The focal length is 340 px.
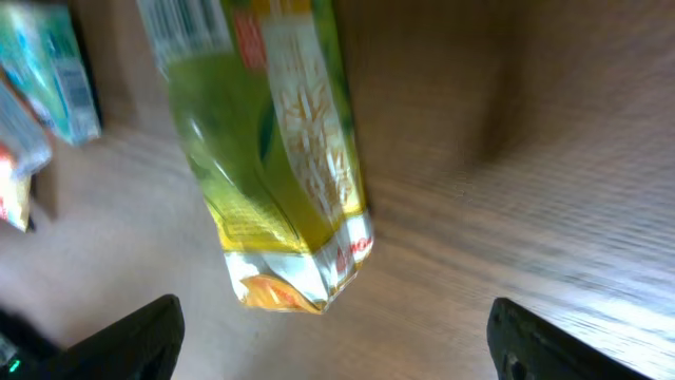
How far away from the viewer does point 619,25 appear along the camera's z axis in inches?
4.17

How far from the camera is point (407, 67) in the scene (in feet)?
0.452

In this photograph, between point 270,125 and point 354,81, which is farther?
point 354,81

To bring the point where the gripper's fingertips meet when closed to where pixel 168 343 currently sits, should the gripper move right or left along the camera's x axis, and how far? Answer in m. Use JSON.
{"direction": "left", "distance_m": 0.043}

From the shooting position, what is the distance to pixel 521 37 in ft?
0.387

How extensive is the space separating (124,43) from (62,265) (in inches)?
10.26

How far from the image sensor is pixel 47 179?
0.303 m

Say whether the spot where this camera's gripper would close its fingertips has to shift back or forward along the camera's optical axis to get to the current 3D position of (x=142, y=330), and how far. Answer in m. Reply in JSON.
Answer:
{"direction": "back", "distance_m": 0.019}

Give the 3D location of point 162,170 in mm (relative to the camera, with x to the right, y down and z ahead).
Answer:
(-114, -12, 227)

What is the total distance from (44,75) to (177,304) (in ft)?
0.647

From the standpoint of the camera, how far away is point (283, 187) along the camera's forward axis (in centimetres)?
12.5

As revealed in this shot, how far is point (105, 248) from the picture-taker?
293mm

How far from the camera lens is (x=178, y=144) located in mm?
212

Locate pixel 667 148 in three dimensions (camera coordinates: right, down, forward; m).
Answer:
(0.108, -0.013, 0.110)

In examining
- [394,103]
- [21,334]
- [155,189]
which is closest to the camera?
[394,103]

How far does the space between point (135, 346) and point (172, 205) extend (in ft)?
0.577

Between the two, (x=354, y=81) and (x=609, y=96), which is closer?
(x=609, y=96)

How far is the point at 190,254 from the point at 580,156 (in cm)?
23.2

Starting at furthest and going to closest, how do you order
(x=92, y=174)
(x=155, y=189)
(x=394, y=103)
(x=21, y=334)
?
(x=21, y=334) > (x=92, y=174) > (x=155, y=189) > (x=394, y=103)

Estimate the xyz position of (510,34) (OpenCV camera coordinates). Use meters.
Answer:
(0.062, -0.054, 0.119)

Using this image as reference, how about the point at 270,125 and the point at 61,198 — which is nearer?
the point at 270,125

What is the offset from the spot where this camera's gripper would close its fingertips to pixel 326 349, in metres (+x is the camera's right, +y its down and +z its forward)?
(-0.005, 0.063, 0.113)

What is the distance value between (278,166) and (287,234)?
1.01 inches

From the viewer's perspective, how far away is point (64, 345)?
0.410m

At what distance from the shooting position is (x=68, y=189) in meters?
0.292

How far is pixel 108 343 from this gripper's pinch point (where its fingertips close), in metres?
0.053

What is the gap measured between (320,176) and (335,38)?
0.193ft
